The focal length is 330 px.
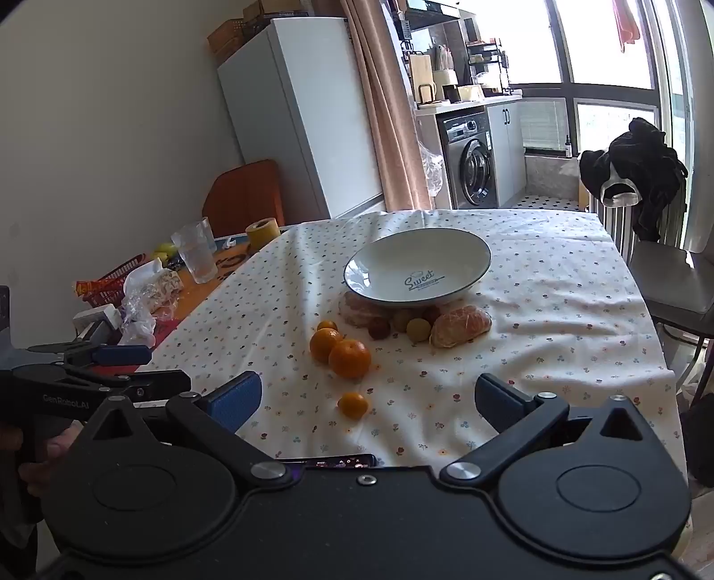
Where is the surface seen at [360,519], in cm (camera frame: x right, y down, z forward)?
(-0.1, 3.6, 4.4)

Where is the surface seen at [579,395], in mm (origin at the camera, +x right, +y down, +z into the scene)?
(194, 92, 249)

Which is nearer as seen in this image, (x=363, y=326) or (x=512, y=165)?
(x=363, y=326)

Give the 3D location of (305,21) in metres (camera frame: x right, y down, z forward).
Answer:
(-0.241, -1.058, 0.954)

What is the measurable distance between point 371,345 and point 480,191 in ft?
6.466

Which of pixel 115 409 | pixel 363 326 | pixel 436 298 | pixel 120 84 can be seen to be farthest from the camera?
pixel 120 84

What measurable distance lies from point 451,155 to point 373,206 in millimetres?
685

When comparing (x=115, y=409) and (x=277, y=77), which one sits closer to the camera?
(x=115, y=409)

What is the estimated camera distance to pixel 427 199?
1569 mm

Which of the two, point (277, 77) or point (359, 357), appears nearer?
point (359, 357)

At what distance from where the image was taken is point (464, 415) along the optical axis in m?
0.275

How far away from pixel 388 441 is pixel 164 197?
1473mm

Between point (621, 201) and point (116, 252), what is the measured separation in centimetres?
205.3

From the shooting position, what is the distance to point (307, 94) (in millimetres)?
1074

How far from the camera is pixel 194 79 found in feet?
3.866

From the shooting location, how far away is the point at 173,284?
2.172ft

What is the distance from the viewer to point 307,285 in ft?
1.714

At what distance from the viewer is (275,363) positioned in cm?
39.8

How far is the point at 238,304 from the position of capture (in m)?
0.543

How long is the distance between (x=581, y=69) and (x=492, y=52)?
2.560ft

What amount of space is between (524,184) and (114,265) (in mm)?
3008

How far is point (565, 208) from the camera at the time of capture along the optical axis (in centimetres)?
225.7

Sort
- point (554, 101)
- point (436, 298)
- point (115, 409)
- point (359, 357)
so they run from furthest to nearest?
point (554, 101) → point (436, 298) → point (359, 357) → point (115, 409)
